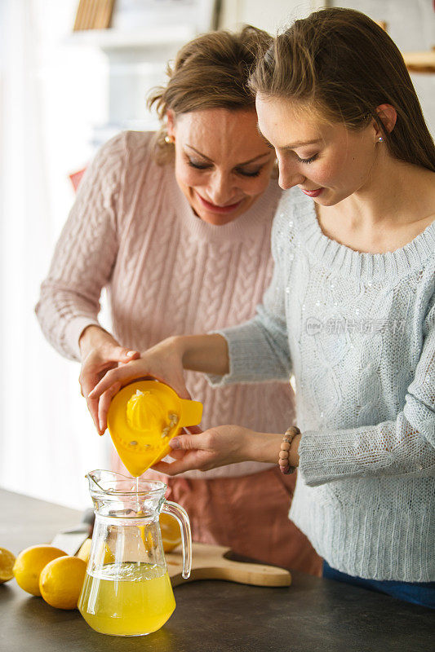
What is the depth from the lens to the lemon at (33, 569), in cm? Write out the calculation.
Edges: (50, 545), (22, 589)
Real size across the line of sight ≈ 8.1 cm
Size in the image = √((50 − 22)² + (589 − 545)²) = 52 px
Focal length ≈ 760 px
Distance = focal length × real size ÷ size in the image = 760 × 8.1 ÷ 52 = 118.4 cm
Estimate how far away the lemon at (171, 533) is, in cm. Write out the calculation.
Edges: (163, 513), (169, 552)
Real size across the line of sight ≈ 7.1 cm
Size in the image = √((169 − 163)² + (552 − 513)²) = 39 px
Distance = focal length × real size ÷ size in the image = 760 × 7.1 ÷ 39 = 138.4 cm
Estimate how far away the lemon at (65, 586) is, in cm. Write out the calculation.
Edges: (63, 555), (63, 609)
Real size across the line of sight ≈ 7.8 cm
Size in the image = 609 − 555 = 54 px
Distance = focal length × real size ÷ size in the image = 760 × 7.8 ÷ 54 = 109.8 cm
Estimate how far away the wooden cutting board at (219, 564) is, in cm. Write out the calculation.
Edges: (168, 573), (291, 574)
Real size across the line of sight ≈ 20.7 cm
Size in the image = √((291 − 168)² + (574 − 573)²) = 123 px
Distance = focal length × real size ÷ size in the image = 760 × 20.7 ÷ 123 = 127.9 cm
